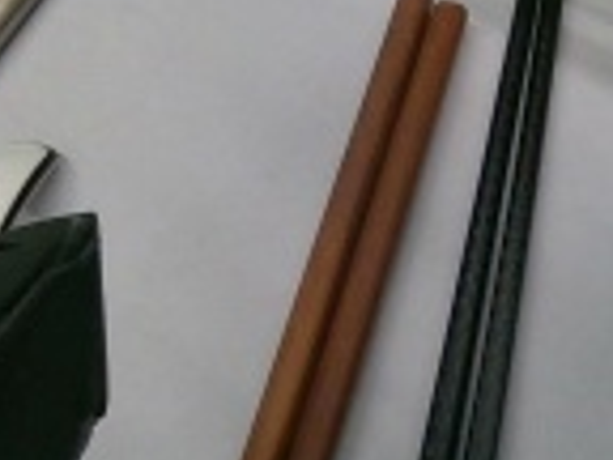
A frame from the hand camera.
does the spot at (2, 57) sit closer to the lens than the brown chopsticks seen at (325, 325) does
no
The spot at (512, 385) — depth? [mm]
155 millimetres
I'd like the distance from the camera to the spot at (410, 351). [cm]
16 centimetres
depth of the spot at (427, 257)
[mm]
172 millimetres
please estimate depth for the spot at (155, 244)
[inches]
7 inches
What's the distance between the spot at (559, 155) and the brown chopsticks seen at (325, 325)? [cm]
6 centimetres
